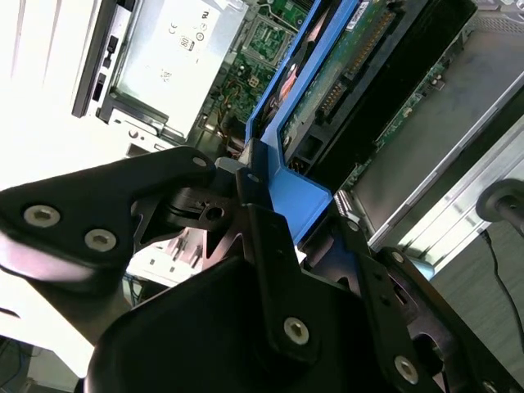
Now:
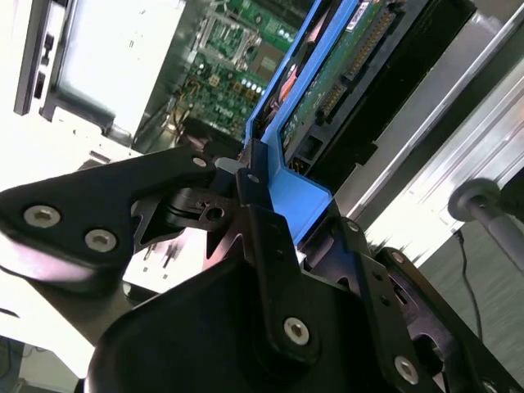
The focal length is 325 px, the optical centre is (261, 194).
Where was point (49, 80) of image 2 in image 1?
[109, 82]
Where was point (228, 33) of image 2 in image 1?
[269, 34]
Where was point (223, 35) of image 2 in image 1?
[264, 37]
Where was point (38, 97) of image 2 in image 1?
[97, 99]
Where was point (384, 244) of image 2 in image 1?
[410, 244]
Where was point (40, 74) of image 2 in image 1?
[101, 76]
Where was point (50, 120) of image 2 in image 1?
[106, 122]
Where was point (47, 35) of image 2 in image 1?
[111, 38]
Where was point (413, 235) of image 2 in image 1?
[440, 235]
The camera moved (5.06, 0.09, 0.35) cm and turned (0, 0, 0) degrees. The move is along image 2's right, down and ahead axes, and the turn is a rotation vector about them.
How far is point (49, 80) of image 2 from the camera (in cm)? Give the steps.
Same point in image 1: (109, 82)
Lens distortion: small
Corrected for the turn = (109, 82) rotated by (0, 0, 0) degrees = (109, 82)
Disparity in x = 109 - 49 = 60 px
Pixels from centre = 109 - 261 = -152 px
Depth = (focal length × move right - pixels from centre × move ahead) / disparity = (325 × 5.06 - (-152) × 0.35) / 60 = (1644.5 - (-53.2)) / 60 = 1697.7 / 60 = 28.3 cm
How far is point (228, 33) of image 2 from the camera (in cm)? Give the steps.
Same point in image 1: (269, 34)
Lens distortion: small
Corrected for the turn = (269, 34) rotated by (0, 0, 0) degrees = (269, 34)
Disparity in x = 269 - 228 = 41 px
Pixels from centre = 269 - 261 = 8 px
Depth = (focal length × move right - pixels from centre × move ahead) / disparity = (325 × 5.06 - 8 × 0.35) / 41 = (1644.5 - 2.8) / 41 = 1641.7 / 41 = 40.0 cm
